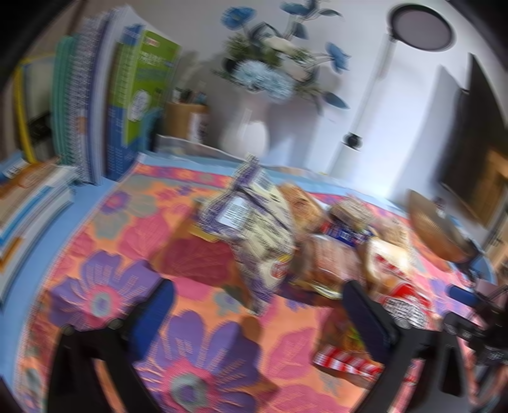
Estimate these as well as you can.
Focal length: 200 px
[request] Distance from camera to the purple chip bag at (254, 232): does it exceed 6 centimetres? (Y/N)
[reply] Y
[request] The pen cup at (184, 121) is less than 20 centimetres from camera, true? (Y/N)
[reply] N
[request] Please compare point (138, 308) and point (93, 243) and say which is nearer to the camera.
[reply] point (138, 308)
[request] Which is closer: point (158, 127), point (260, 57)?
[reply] point (260, 57)
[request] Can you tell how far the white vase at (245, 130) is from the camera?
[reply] 33.0 centimetres
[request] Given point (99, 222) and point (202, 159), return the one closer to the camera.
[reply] point (99, 222)
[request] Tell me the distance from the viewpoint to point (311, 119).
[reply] 39.9 centimetres
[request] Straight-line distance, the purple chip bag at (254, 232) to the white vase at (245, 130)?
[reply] 26.6 centimetres
